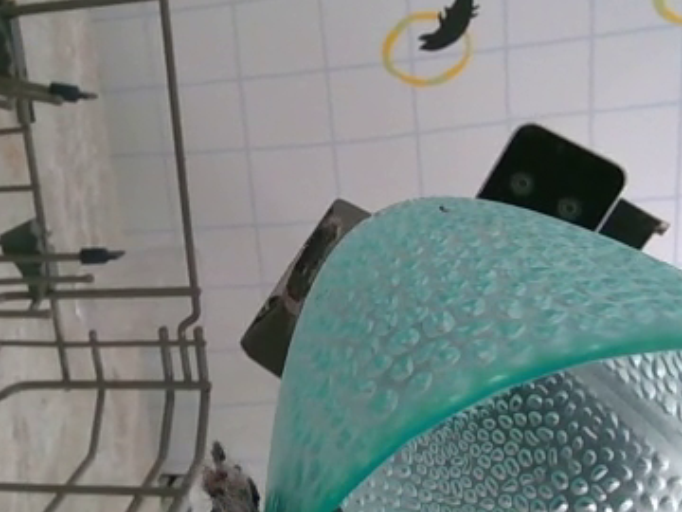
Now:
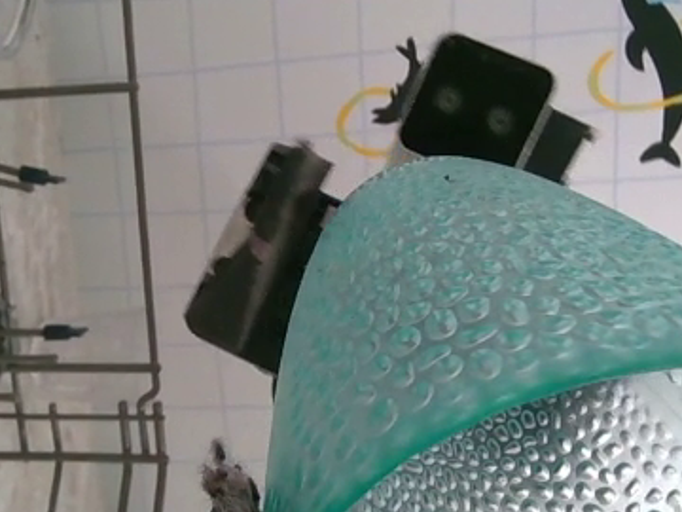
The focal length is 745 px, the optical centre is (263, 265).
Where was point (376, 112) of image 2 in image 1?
[423, 39]
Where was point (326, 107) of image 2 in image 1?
[371, 35]
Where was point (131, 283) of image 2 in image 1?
[175, 225]
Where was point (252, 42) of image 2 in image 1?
out of view
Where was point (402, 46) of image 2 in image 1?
out of view
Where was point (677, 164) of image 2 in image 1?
out of view
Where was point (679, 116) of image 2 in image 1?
out of view
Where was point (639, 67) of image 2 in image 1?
out of view
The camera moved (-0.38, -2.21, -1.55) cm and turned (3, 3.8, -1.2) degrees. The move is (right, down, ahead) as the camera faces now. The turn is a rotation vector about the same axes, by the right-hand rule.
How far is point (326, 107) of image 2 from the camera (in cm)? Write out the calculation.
Same point in image 1: (371, 35)
Lens distortion: small
With the camera's turn undone = (371, 35) rotated by (-3, -3.8, 1.2) degrees = (324, 80)
Disparity in y = 80 - 107 = -27 px
Pixels from centre = 80 - 265 = -185 px
Depth = (focal length · move down - pixels from centre · move ahead) / disparity = (745 · (-2.21) - (-185) · (-1.55)) / (-27) = (-1646.45 - 286.75) / (-27) = -1933.2 / (-27) = 71.6 cm
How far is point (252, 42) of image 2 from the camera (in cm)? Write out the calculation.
Same point in image 1: out of view, so can't triangulate
Depth by eye ≈ 72.4 cm
